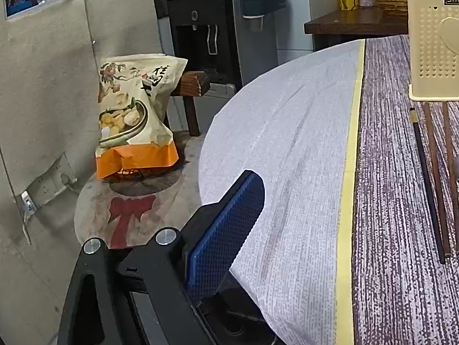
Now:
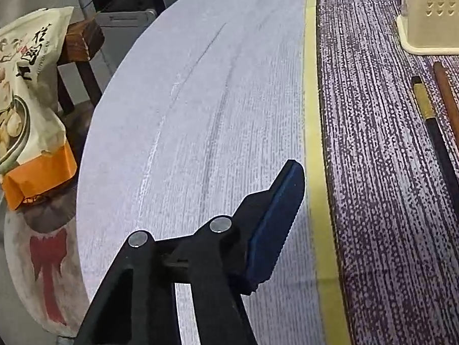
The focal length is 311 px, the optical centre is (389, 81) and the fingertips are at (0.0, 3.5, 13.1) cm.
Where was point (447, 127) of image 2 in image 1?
[424, 128]
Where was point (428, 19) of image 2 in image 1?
[422, 79]
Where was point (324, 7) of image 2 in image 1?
[367, 80]
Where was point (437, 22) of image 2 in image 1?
[427, 81]
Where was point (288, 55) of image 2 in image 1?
[343, 100]
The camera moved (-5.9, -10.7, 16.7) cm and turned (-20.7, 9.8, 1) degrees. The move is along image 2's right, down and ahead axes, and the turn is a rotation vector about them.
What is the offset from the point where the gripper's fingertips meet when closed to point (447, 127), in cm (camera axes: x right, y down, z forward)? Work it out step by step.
In image 1: (424, 128)
Lens distortion: small
Without the rotation = (424, 128) rotated by (20.7, -9.8, -1) degrees = (370, 14)
Shift in y = 14 - 127 = -113 px
Pixels from centre = 14 - 81 = -67 px
Depth = (focal length * move down - pixels from centre * move ahead) / shift = (311 * (-10.7) - (-67) * 16.7) / (-113) = (-3327.7 - (-1118.9)) / (-113) = -2208.8 / (-113) = 19.5 cm
Right of the camera = (x - centre x) * depth / focal length = (447 - 389) * 19.5 / 311 = 3.6 cm
Down from the camera = (y - centre y) * depth / focal length = (127 - 81) * 19.5 / 311 = 2.9 cm
Offset = (right, down, depth) - fingertips = (3.6, 2.9, 19.5) - (0.0, 3.5, 13.1) = (3.6, -0.6, 6.4) cm
Between the fingers? no
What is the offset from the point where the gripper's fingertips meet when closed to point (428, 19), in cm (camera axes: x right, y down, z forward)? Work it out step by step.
In image 1: (422, 79)
Lens distortion: small
Without the rotation = (422, 79) rotated by (20.7, -9.8, -1) degrees = (367, -39)
Shift in x = 367 - 428 = -61 px
Pixels from centre = 367 - 389 = -22 px
Depth = (focal length * move right - pixels from centre * move ahead) / shift = (311 * (-5.9) - (-22) * 16.7) / (-61) = (-1834.9 - (-367.4)) / (-61) = -1467.5 / (-61) = 24.1 cm
Right of the camera = (x - centre x) * depth / focal length = (428 - 389) * 24.1 / 311 = 3.0 cm
Down from the camera = (y - centre y) * depth / focal length = (19 - 81) * 24.1 / 311 = -4.8 cm
Offset = (right, down, depth) - fingertips = (3.0, -4.8, 24.1) - (0.0, 3.5, 13.1) = (3.0, -8.3, 11.0) cm
Between the fingers? no
